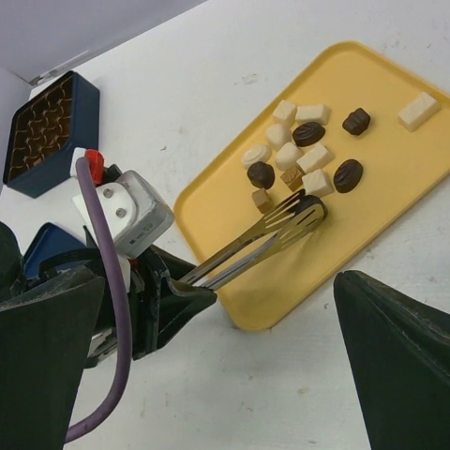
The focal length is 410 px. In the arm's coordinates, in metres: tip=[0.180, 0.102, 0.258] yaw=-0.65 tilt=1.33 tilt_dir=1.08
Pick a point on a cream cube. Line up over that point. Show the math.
Cream cube: at (316, 158)
Where the gripper would land: (381, 345)
Offset right in the image ≈ -0.036 m
Offset up in the image ≈ 0.195 m
Image right, in the arm's axes = (cos(yaw), sin(yaw)) = (cos(-0.65), sin(-0.65)) = (0.796, -0.605)
Image up, in the arm's axes = (-sin(yaw), cos(yaw)) = (0.605, 0.796)
Move = offset right · image right + offset up · image up = -0.036 · (0.796, -0.605) + 0.195 · (0.605, 0.796) = (0.089, 0.177) m
Goal = tip + move = (0.180, 0.102) + (0.089, 0.177) = (0.269, 0.279) m
Length of the move = √(0.089² + 0.177²) = 0.198 m
Lined up to begin with (within 0.02 m)? 0.198 ≥ 0.02, so no
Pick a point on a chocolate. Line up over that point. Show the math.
Chocolate: at (307, 133)
Where the gripper would land: (381, 345)
Offset right in the image ≈ -0.043 m
Offset up in the image ≈ 0.231 m
Image right, in the arm's axes = (cos(yaw), sin(yaw)) = (cos(-0.65), sin(-0.65)) = (0.796, -0.605)
Image up, in the arm's axes = (-sin(yaw), cos(yaw)) = (0.605, 0.796)
Move = offset right · image right + offset up · image up = -0.043 · (0.796, -0.605) + 0.231 · (0.605, 0.796) = (0.106, 0.210) m
Goal = tip + move = (0.180, 0.102) + (0.106, 0.210) = (0.286, 0.312) m
Length of the move = √(0.106² + 0.210²) = 0.235 m
Lined up to begin with (within 0.02 m)? 0.235 ≥ 0.02, so no
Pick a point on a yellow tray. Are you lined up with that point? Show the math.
Yellow tray: at (352, 80)
Where the gripper would land: (381, 345)
Offset right in the image ≈ 0.011 m, ignoring height (the point only appears left of the landing spot because of the viewpoint)
Offset up in the image ≈ 0.293 m
Image right, in the arm's axes = (cos(yaw), sin(yaw)) = (cos(-0.65), sin(-0.65)) = (0.796, -0.605)
Image up, in the arm's axes = (-sin(yaw), cos(yaw)) = (0.605, 0.796)
Move = offset right · image right + offset up · image up = 0.011 · (0.796, -0.605) + 0.293 · (0.605, 0.796) = (0.186, 0.227) m
Goal = tip + move = (0.180, 0.102) + (0.186, 0.227) = (0.366, 0.329) m
Length of the move = √(0.186² + 0.227²) = 0.293 m
Lined up (within 0.02 m)? 0.293 ≥ 0.02, so no
